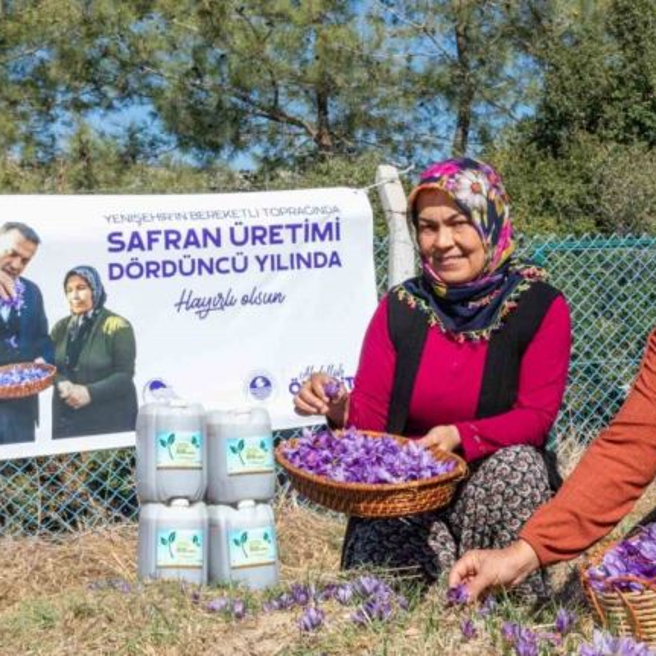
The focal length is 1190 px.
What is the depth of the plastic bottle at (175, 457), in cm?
407.8
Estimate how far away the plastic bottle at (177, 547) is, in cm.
404.3
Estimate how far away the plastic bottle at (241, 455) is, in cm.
423.4
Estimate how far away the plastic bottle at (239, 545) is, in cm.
417.2
